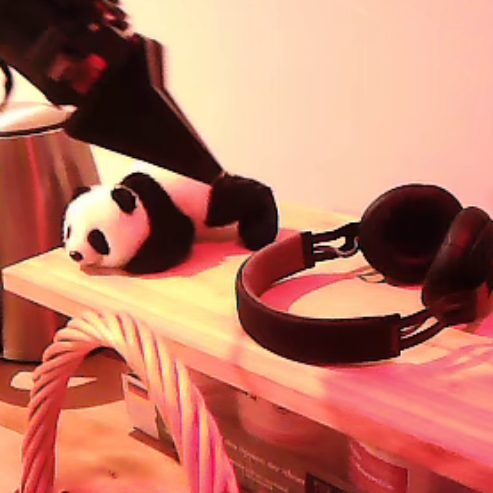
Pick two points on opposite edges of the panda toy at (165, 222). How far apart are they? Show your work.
Actual span ≈ 17.9 cm
Endpoints: (64, 222), (276, 222)
Span in pixels = 276 − 64 = 212 px
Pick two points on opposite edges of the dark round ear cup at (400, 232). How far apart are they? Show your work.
Actual span ≈ 7.1 cm
Endpoints: (380, 272), (426, 185)
Span in pixels = √((426 − 380)² + (272 − 185)²) = 98 px
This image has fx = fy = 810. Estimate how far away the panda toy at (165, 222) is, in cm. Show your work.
Distance from the camera = focal length × actual span ÷ span in pixels = 810 × 17.9 ÷ 212 = 68.4 cm
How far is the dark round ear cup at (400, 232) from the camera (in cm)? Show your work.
Distance from the camera = focal length × actual span ÷ span in pixels = 810 × 7.1 ÷ 98 = 58.7 cm
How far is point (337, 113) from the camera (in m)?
0.85
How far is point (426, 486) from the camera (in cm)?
49.6
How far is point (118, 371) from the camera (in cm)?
80.4
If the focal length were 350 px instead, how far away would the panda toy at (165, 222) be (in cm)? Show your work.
Distance from the camera = focal length × actual span ÷ span in pixels = 350 × 17.9 ÷ 212 = 29.6 cm
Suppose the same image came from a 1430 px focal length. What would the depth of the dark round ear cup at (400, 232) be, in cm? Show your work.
Distance from the camera = focal length × actual span ÷ span in pixels = 1430 × 7.1 ÷ 98 = 103.6 cm
